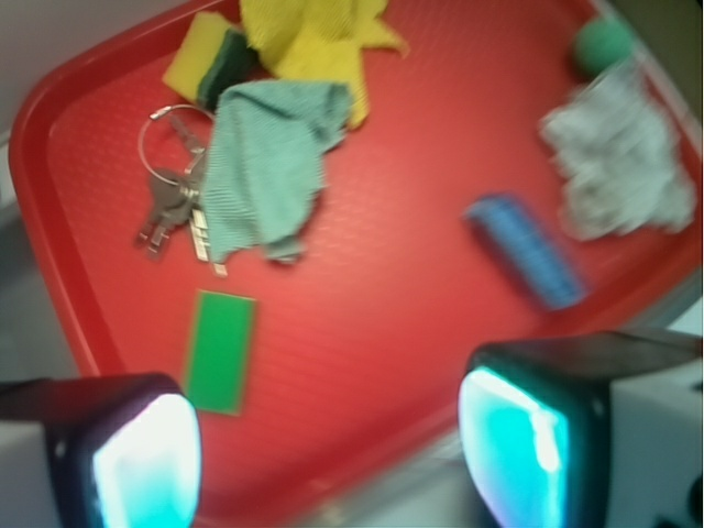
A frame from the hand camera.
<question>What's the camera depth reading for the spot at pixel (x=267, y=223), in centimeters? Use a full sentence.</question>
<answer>Seen from the camera, the spot at pixel (x=267, y=223) lies at a depth of 21.4 cm.</answer>
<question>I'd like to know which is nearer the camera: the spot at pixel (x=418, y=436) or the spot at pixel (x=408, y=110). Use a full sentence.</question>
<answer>Of the spot at pixel (x=418, y=436) and the spot at pixel (x=408, y=110), the one in front from the camera's view is the spot at pixel (x=418, y=436).</answer>
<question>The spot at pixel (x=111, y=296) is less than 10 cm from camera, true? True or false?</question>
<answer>False</answer>
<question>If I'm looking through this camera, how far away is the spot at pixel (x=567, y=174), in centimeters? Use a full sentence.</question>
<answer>The spot at pixel (x=567, y=174) lies at roughly 23.6 cm from the camera.</answer>
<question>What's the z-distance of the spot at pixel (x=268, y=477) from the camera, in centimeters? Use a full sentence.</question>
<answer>The spot at pixel (x=268, y=477) has a depth from the camera of 20.7 cm.</answer>
